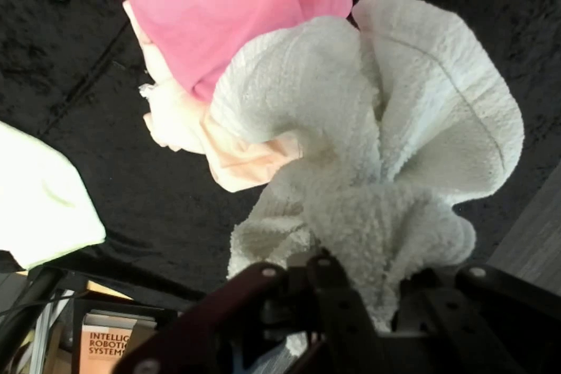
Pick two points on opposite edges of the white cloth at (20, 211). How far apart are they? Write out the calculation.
Actual span ≈ 16.4 cm
Edge pixels: (20, 131), (20, 265)
Span in the image = 265 - 131 = 134 px
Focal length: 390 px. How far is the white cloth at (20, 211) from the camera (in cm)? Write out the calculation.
Depth = focal length * actual span / span in the image = 390 * 16.4 / 134 = 47.7 cm
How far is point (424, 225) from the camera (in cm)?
13.5
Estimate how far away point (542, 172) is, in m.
0.535
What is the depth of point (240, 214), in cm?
52.0
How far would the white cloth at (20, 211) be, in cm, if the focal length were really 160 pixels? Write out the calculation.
Depth = focal length * actual span / span in the image = 160 * 16.4 / 134 = 19.6 cm
